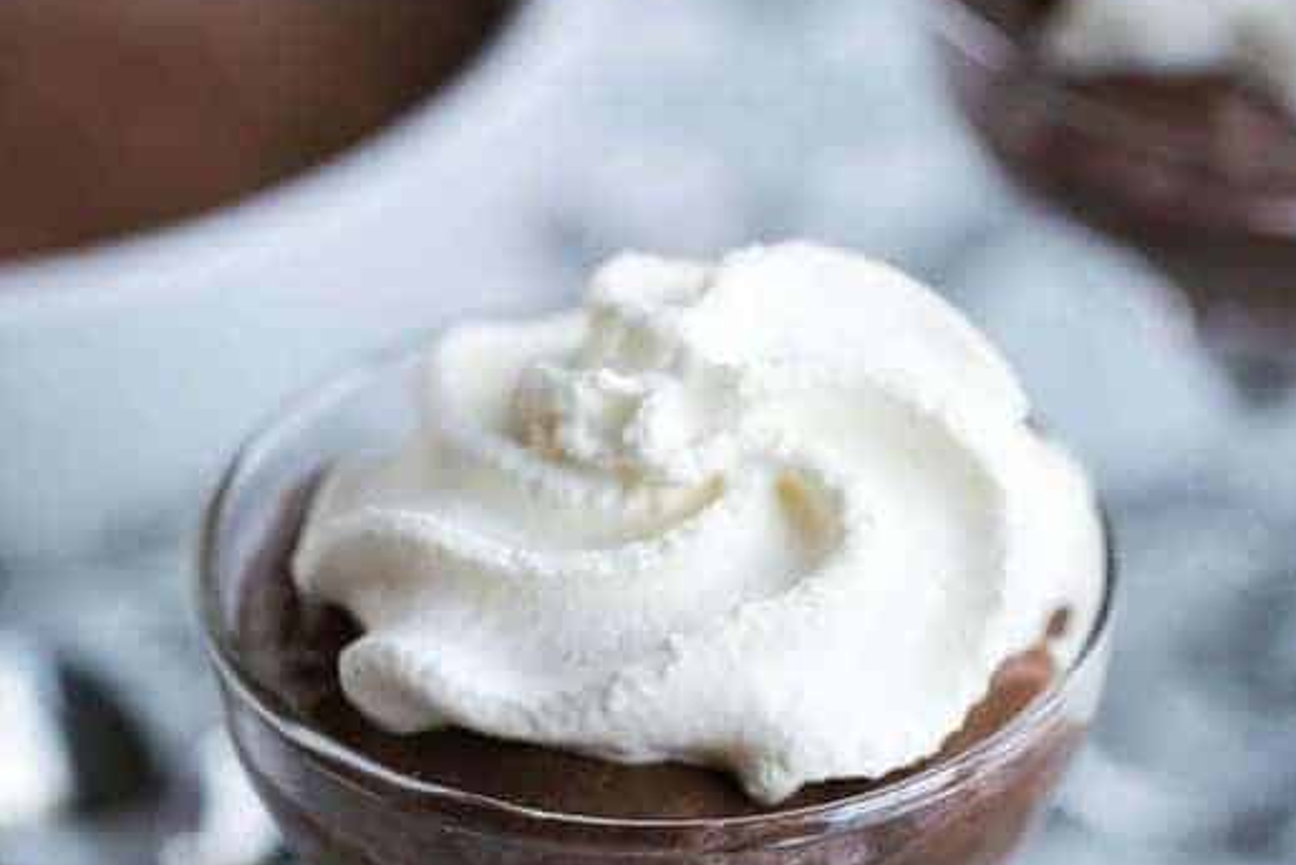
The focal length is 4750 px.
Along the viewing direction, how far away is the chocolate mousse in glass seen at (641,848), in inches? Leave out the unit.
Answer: 16.1
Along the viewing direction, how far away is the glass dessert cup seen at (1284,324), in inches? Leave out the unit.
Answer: 22.0
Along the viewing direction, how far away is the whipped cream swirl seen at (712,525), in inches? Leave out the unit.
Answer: 16.4
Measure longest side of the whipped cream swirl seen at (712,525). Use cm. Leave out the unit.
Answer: 7.1
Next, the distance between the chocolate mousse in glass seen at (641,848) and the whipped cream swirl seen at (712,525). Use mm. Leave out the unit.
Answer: 30
